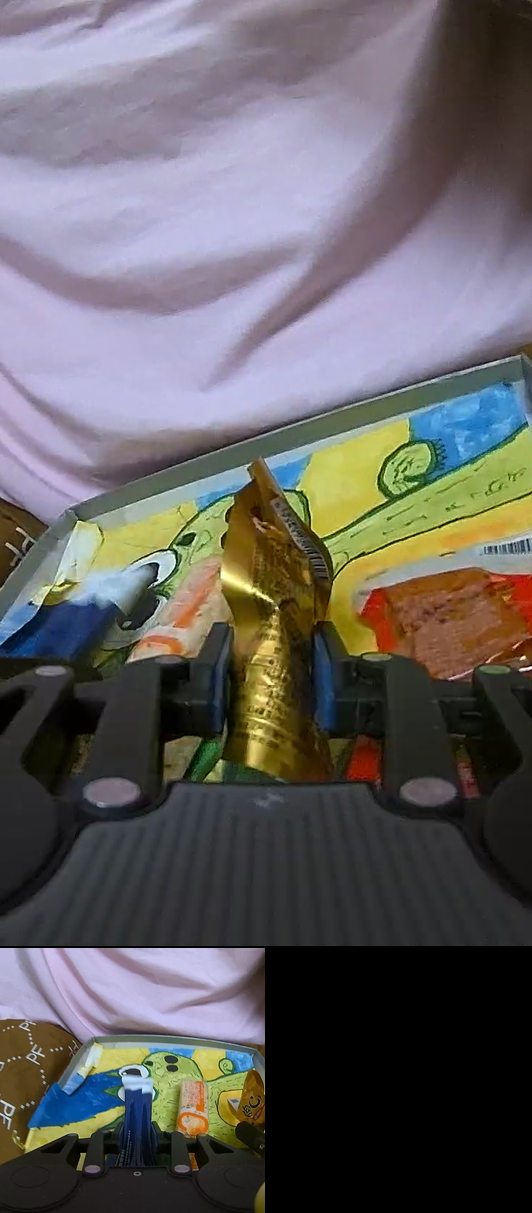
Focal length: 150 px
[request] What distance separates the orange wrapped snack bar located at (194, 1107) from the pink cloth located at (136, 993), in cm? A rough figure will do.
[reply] About 24 cm.
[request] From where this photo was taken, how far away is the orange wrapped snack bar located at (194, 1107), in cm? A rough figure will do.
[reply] About 16 cm.
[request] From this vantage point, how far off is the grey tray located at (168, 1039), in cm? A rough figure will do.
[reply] About 28 cm.
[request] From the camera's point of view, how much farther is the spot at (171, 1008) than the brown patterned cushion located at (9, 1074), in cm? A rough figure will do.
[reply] About 11 cm.
